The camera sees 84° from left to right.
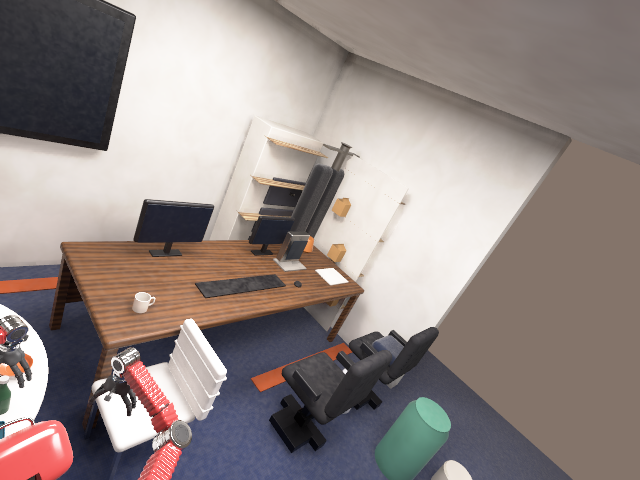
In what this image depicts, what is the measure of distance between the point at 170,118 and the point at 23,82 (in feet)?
3.476

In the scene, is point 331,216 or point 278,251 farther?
point 331,216

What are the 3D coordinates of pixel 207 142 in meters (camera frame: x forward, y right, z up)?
(3.552, -1.130, 0.979)

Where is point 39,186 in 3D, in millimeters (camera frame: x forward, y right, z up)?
(2810, -2229, 425)

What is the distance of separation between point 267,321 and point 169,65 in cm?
259.7

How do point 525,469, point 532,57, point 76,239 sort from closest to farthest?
point 532,57 < point 76,239 < point 525,469

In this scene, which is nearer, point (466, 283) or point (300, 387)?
point (300, 387)

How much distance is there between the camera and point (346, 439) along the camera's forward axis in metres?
2.953

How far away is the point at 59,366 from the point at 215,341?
1.175 metres

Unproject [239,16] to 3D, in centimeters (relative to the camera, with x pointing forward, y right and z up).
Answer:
(307.6, -70.0, 194.5)

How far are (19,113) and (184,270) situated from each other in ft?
4.910

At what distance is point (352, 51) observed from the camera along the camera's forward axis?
3934 millimetres

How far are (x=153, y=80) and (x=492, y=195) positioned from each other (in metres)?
3.035

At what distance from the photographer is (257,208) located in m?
3.960

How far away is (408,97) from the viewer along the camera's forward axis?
3604mm

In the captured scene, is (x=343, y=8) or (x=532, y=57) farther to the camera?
(x=343, y=8)

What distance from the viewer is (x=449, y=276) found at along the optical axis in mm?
3345

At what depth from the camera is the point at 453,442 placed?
3.468 metres

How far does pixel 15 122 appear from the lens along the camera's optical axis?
93.85 inches

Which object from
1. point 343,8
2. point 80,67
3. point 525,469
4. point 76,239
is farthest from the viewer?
point 525,469

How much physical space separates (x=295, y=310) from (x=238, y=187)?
159.4cm

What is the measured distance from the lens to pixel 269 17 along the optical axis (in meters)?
3.252

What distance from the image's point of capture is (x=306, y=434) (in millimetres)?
2721
